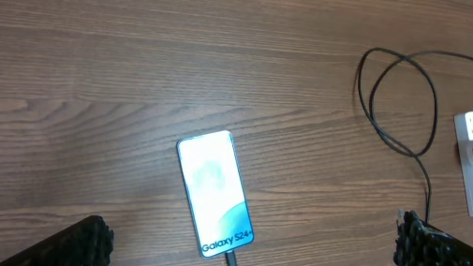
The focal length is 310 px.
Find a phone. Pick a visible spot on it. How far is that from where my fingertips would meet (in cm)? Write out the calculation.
Where the fingertips would meet: at (253, 232), depth: about 9.5 cm
Phone: at (206, 151), depth: about 41.2 cm
Ahead = object depth - fingertip depth = 41.2 - 9.5 = 31.7 cm
Right of the fingertips: about -6.7 cm
Down from the fingertips: about 0.3 cm
Distance = sqrt(ahead^2 + right^2 + down^2) = sqrt(31.7^2 + (-6.7)^2 + 0.3^2) = 32.4 cm
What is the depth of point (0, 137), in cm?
33.7
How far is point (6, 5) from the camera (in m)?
0.36
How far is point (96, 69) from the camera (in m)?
0.39
